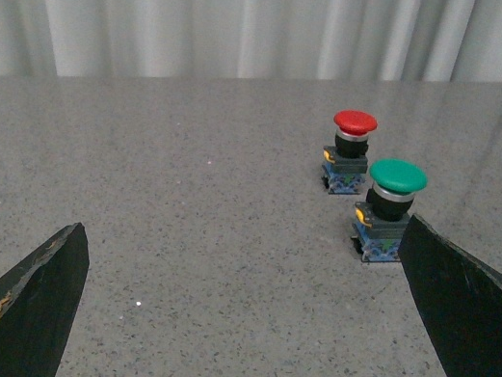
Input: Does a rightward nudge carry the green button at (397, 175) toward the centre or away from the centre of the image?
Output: away from the centre
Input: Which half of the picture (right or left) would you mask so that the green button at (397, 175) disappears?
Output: right
